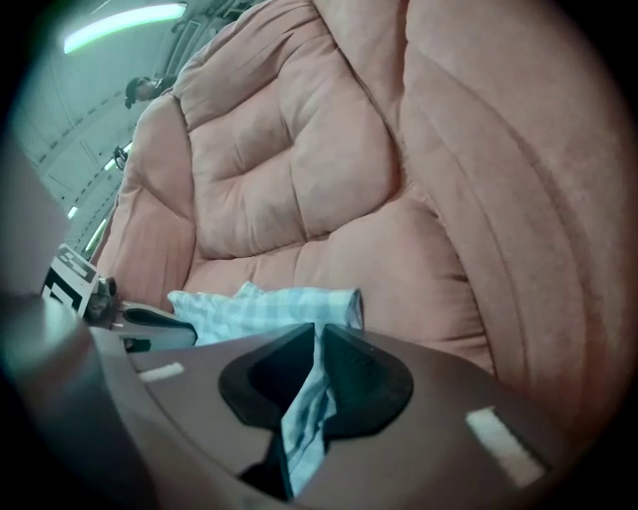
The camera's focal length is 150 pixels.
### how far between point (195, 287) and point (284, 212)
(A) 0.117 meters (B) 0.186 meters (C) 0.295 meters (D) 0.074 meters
B

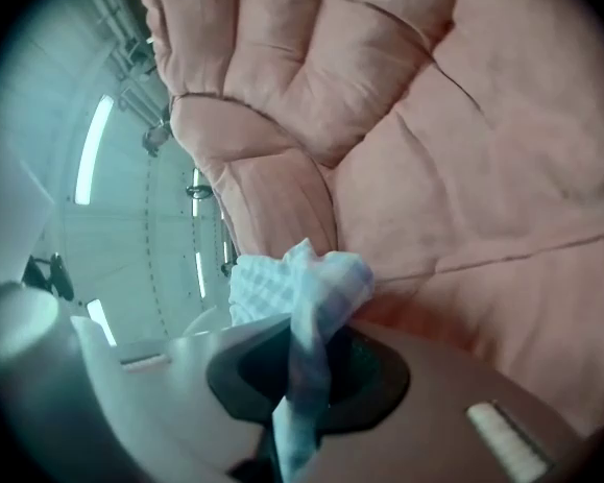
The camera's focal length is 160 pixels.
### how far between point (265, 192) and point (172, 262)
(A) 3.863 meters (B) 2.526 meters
A

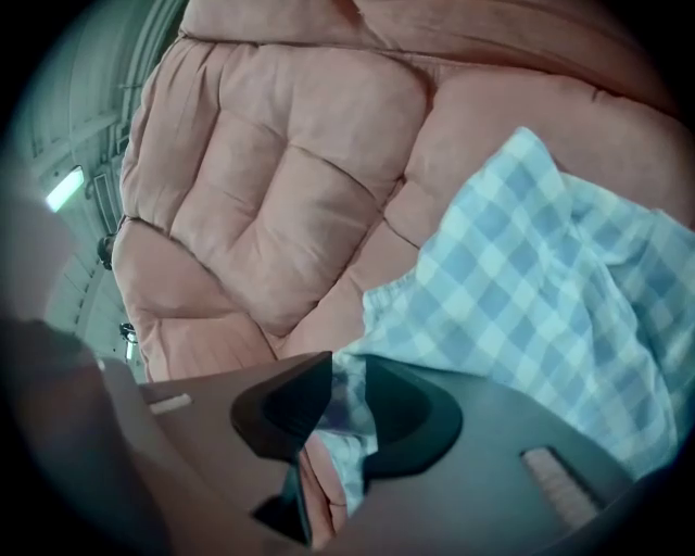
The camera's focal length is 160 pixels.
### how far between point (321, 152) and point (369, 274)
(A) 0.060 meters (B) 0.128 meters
B

